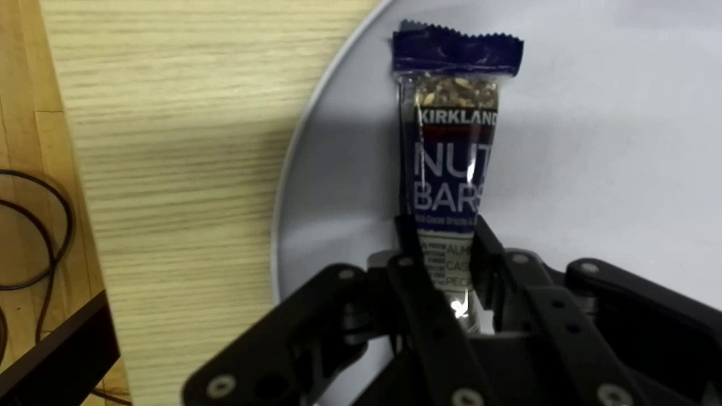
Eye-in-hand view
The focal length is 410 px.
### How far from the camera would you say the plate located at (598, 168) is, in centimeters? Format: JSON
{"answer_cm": 17.9}

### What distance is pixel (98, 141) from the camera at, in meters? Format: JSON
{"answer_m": 0.156}

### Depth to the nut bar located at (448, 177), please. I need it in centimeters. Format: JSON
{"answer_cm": 14.2}

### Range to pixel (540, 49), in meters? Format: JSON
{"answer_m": 0.166}

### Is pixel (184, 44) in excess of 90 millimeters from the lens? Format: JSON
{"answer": true}

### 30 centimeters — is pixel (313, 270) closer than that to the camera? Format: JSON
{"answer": true}

